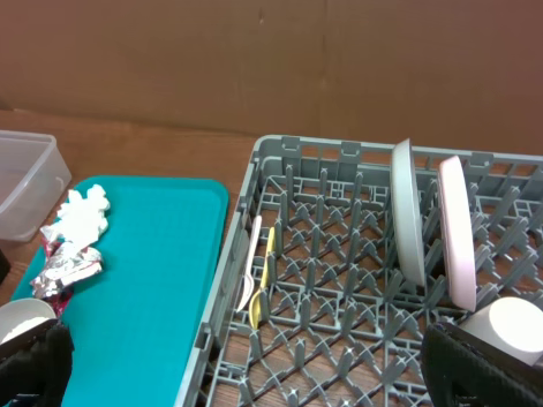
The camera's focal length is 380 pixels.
Does the spot at (345,107) lie beyond 400 mm of the camera? Write 1 for yes and 0 for no. 1
Distance, the spot at (294,81) to the spot at (228,396)? 502 mm
i need the depth for the spot at (106,65) 724 mm
Along the camera's viewing axis, how much farther is the spot at (482,77) than the spot at (228,396)? 124 mm
What is the Euclidean distance between the spot at (482,77) and the spot at (462,338)? 608 mm
